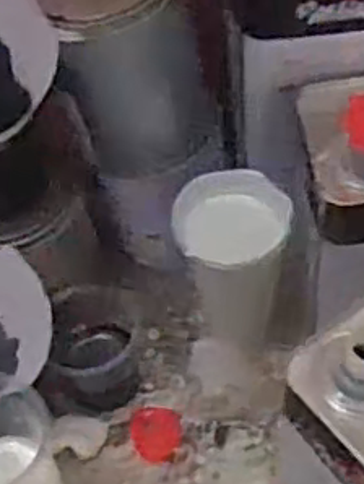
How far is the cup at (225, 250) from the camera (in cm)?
68.3
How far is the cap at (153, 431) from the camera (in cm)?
68.8
